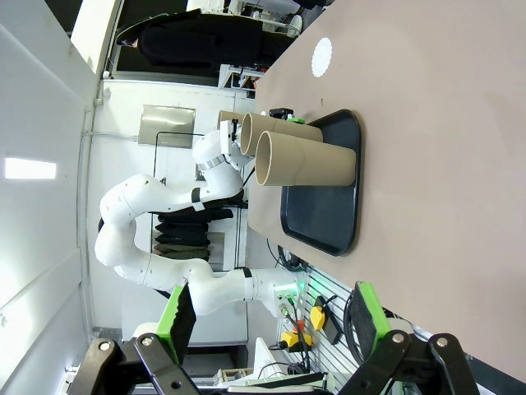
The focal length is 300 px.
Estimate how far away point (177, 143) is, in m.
4.079
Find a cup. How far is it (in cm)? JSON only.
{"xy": [289, 160], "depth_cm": 43.2}
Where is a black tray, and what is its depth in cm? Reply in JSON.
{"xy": [318, 214], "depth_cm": 61.4}
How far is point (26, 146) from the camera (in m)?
2.120
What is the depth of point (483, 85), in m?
0.239
